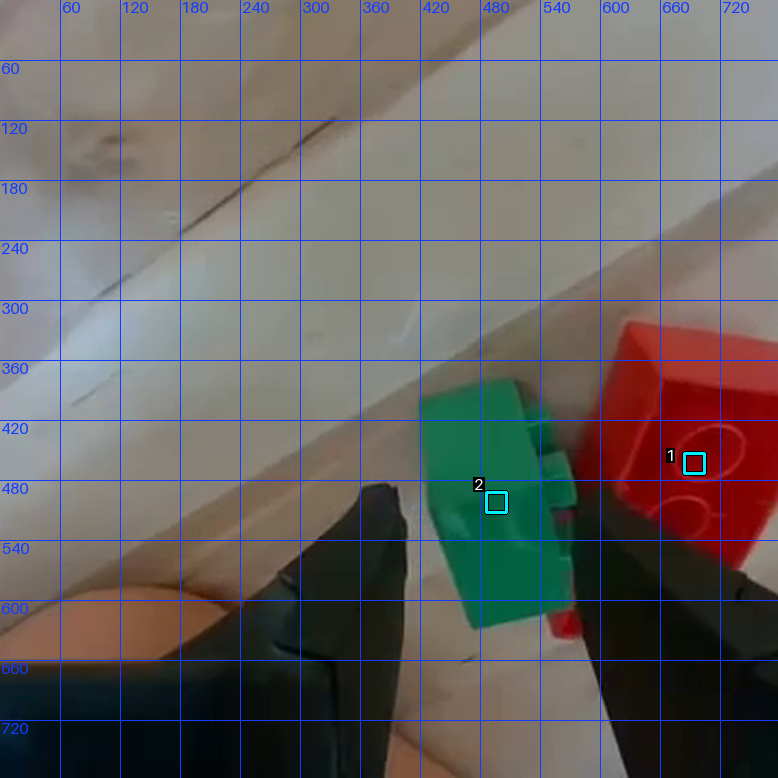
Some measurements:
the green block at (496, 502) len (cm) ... 4
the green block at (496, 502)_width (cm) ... 2
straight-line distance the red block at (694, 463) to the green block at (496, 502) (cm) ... 4
